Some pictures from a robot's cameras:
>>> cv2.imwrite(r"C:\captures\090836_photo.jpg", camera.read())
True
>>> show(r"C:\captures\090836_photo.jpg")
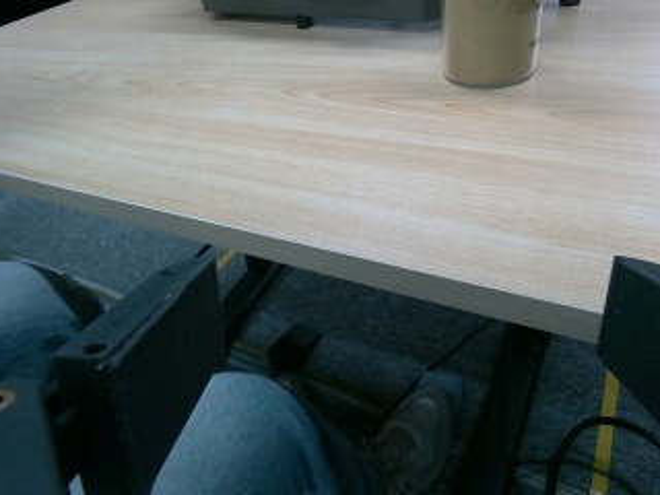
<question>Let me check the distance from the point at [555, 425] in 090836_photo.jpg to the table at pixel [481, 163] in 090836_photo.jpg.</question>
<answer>62.2 cm</answer>
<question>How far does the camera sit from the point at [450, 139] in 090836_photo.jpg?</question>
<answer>22.9 cm</answer>
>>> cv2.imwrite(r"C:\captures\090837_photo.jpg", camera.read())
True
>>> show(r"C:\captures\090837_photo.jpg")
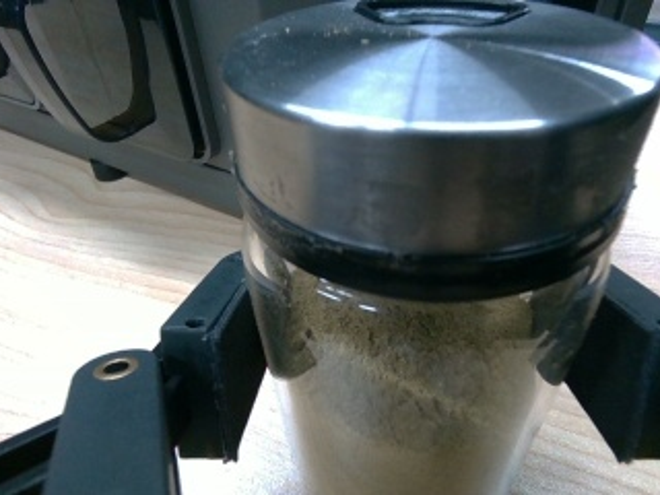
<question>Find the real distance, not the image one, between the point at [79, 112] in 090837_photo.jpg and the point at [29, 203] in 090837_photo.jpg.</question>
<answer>9.2 cm</answer>
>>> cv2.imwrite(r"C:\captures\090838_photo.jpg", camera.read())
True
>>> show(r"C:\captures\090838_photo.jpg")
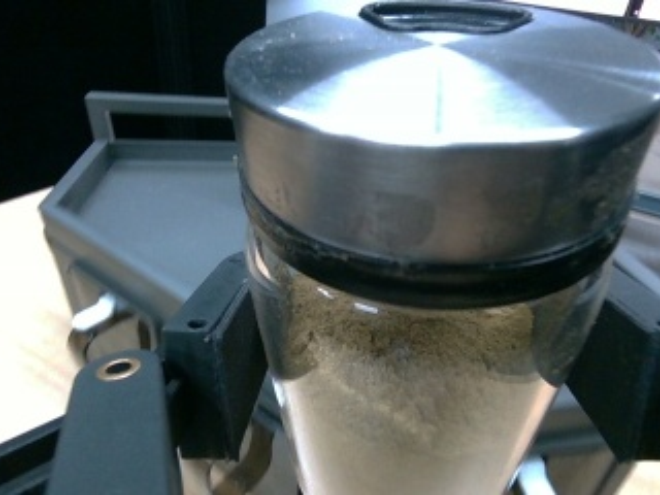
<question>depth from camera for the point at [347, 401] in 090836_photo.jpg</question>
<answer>75.7 cm</answer>
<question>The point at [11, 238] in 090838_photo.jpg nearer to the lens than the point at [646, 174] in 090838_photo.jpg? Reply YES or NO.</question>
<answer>YES</answer>
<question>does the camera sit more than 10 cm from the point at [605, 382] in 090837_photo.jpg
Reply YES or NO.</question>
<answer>NO</answer>
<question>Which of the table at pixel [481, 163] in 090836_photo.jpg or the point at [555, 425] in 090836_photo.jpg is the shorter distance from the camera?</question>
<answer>the table at pixel [481, 163] in 090836_photo.jpg</answer>
